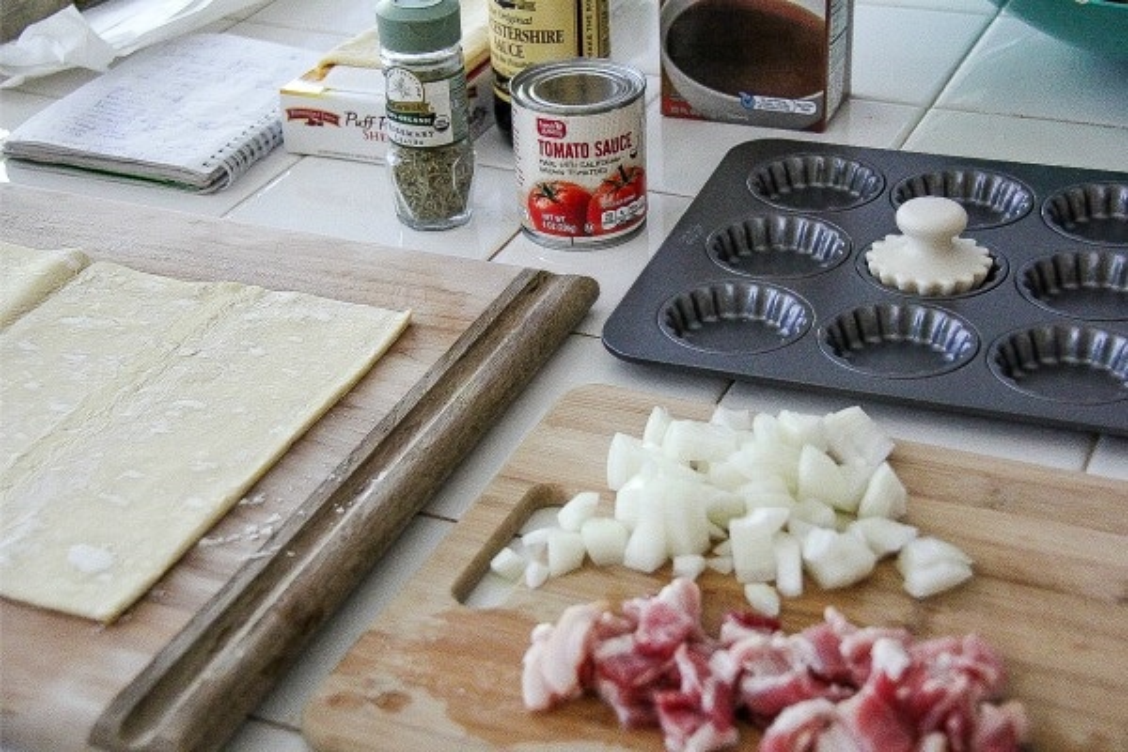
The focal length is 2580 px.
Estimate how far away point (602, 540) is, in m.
1.041
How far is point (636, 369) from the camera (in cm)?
118.4
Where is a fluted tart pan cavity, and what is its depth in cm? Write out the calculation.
Location: (899, 341)
Endpoints: (820, 339), (978, 343)
Size in pixels = √((978 - 820)² + (343 - 339)²) = 158 px
Physical size ≈ 7.3 cm
Distance from the camera = focal length · physical size / size in pixels = 2580 · 7.3 / 158 = 119.2 cm
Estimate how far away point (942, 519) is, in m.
1.058
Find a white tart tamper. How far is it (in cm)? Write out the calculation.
Location: (929, 250)
Endpoints: (871, 247), (989, 254)
Size in pixels = √((989 - 871)² + (254 - 247)²) = 118 px
Physical size ≈ 5.6 cm
Distance from the camera = focal length · physical size / size in pixels = 2580 · 5.6 / 118 = 122.4 cm
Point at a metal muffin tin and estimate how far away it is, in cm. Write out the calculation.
Location: (871, 331)
Endpoints: (649, 267), (1127, 301)
Size in pixels = √((1127 - 649)² + (301 - 267)²) = 479 px
Physical size ≈ 22.5 cm
Distance from the camera = focal length · physical size / size in pixels = 2580 · 22.5 / 479 = 121.2 cm
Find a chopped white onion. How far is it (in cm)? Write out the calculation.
Location: (837, 559)
Endpoints: (803, 548), (873, 568)
Size in pixels = √((873 - 803)² + (568 - 548)²) = 73 px
Physical size ≈ 2.9 cm
Distance from the camera = focal length · physical size / size in pixels = 2580 · 2.9 / 73 = 102.5 cm
